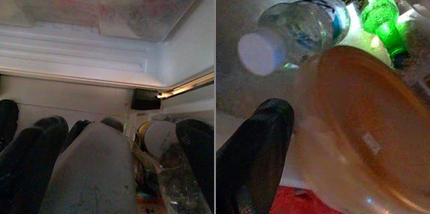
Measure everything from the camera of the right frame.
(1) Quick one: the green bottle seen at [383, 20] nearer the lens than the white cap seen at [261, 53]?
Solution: no
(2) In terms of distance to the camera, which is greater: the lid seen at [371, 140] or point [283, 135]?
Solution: the lid seen at [371, 140]
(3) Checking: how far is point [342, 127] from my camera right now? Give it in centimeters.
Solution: 13 centimeters
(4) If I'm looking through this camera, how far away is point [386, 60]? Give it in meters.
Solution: 0.36 meters
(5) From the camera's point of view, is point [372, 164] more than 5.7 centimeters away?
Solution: yes
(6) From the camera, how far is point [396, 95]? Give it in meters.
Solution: 0.20 meters
